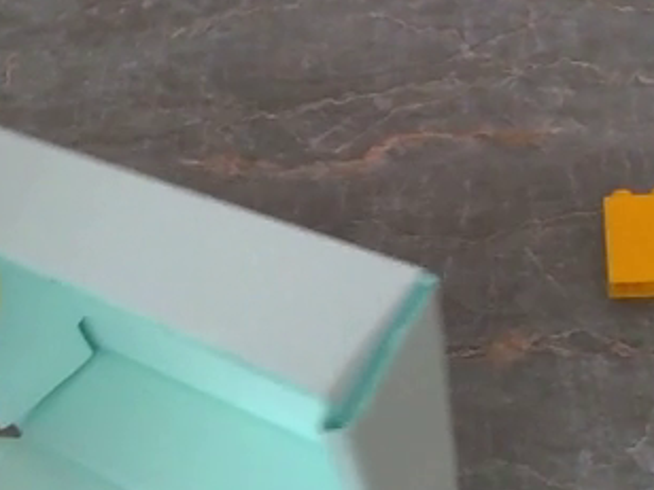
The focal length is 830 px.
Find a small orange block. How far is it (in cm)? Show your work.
Pixel: (648, 238)
Edges: (645, 195), (651, 296)
Apparent span = √((651 - 645)² + (296 - 195)²) = 101 px
Physical span ≈ 4.1 cm
Distance = focal length × physical span / apparent span = 830 × 4.1 / 101 = 33.7 cm
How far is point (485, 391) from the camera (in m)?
0.33
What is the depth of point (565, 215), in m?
0.35
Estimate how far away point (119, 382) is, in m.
0.29
